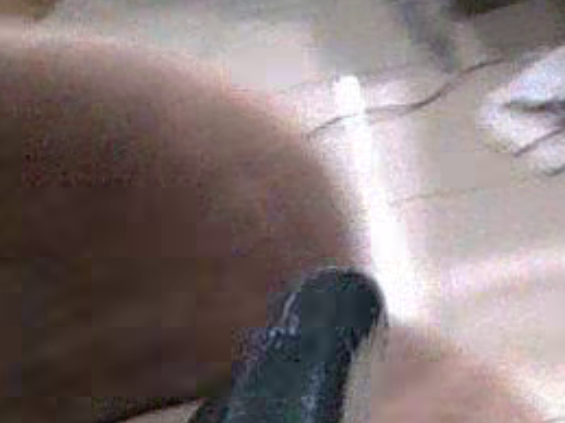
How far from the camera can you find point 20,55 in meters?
0.673

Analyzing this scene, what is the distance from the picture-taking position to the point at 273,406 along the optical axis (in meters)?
0.071

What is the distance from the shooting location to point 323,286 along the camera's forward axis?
0.307 ft

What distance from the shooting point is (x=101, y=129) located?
2.132 feet

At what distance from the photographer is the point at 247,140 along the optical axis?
0.659m

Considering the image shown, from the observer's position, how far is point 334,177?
69.7 cm

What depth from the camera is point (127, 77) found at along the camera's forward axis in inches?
26.21
